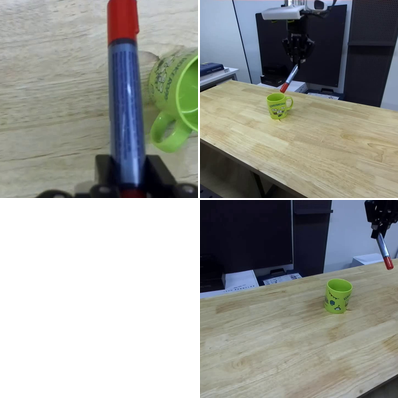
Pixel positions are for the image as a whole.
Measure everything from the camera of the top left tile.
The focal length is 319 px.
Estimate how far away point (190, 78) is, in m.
0.389
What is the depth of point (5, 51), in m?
0.375
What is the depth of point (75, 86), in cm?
39.0
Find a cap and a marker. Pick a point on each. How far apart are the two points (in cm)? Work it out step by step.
Cap: at (121, 18), depth ≈ 18.4 cm
Marker: at (127, 103), depth ≈ 16.7 cm
Gap across the image ≈ 5.1 cm
Depth gap = 18.4 - 16.7 = 1.7 cm
Total distance = √(gap across the image² + depth gap²) = √(5.1² + 1.7²) = 5.4 cm
